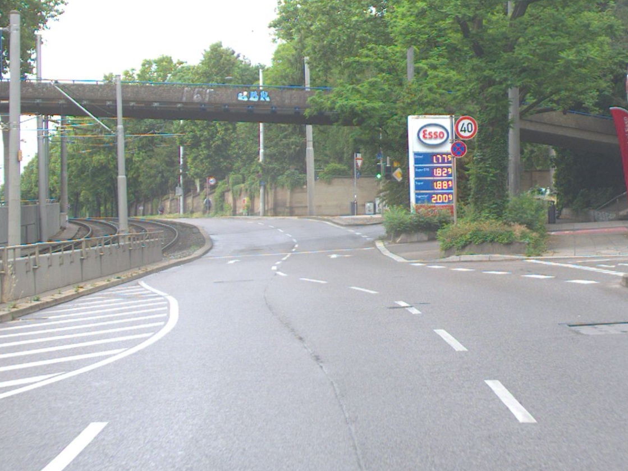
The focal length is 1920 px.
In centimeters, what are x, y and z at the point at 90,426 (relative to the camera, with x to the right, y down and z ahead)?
(-155, 132, 1339)

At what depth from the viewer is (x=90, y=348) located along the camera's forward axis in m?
20.7

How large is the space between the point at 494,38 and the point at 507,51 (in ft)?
1.99

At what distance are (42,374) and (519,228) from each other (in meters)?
29.2

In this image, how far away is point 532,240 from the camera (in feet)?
148

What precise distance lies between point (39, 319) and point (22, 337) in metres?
3.67

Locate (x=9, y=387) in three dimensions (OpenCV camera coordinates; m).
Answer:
(-2.60, 1.29, 16.55)

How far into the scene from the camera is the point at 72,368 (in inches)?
723

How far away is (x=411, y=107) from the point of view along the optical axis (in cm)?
7549

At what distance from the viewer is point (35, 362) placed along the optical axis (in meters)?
19.0

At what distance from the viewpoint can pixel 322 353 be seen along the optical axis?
1930cm

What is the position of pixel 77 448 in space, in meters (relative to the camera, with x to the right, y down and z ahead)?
(-1.49, 1.33, 12.18)

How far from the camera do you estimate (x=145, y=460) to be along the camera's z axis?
38.1 ft

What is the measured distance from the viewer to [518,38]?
49.4m

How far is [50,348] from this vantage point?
20.7 meters
